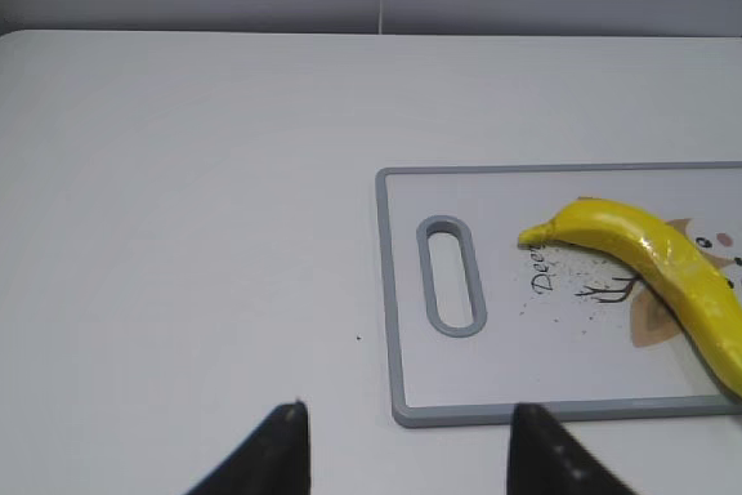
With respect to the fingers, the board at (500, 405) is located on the right.
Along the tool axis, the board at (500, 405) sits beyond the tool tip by 227 mm.
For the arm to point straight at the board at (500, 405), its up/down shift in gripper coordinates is 128 mm down.
